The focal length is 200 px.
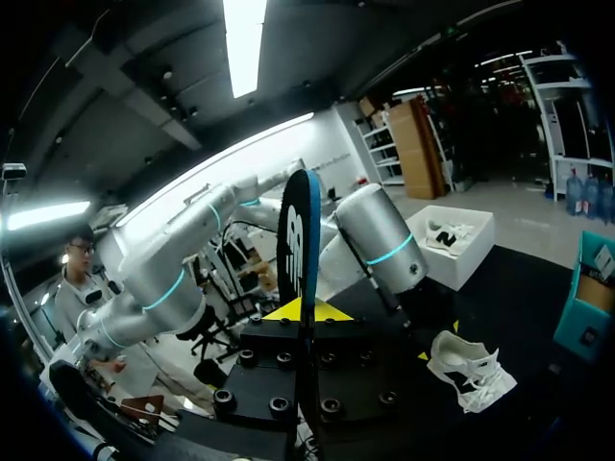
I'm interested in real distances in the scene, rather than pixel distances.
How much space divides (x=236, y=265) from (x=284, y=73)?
423.2 cm

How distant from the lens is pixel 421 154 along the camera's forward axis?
2.956m

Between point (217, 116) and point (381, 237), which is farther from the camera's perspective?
point (217, 116)

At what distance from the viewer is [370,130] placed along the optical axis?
486.5 cm

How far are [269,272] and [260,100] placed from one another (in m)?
3.886

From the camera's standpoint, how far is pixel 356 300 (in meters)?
0.760

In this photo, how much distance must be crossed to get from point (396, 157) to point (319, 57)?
9.458 feet

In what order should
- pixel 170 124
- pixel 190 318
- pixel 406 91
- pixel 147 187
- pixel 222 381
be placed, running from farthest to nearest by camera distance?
pixel 147 187 > pixel 406 91 > pixel 170 124 > pixel 222 381 > pixel 190 318

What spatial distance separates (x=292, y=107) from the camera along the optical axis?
439.7 centimetres

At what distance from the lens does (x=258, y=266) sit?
3147 mm

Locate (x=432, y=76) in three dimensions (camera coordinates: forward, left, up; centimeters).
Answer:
(244.1, -227.3, 275.3)

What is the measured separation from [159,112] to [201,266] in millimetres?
2191

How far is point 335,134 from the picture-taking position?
4.833 m

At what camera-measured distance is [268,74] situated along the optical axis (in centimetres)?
308.9

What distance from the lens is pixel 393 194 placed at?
4.362 metres

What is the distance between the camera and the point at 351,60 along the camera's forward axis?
335.4 centimetres

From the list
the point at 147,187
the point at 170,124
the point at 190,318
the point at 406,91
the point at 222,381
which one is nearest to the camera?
the point at 190,318

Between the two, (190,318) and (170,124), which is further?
(170,124)

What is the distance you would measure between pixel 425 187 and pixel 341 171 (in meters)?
2.291

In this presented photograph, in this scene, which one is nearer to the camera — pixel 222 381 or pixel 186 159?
pixel 222 381

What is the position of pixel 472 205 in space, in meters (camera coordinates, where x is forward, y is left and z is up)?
(2.282, -2.409, 0.313)

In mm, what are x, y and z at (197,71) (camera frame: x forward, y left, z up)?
(1941, 1593, 2211)

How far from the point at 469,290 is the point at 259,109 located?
5.127 meters
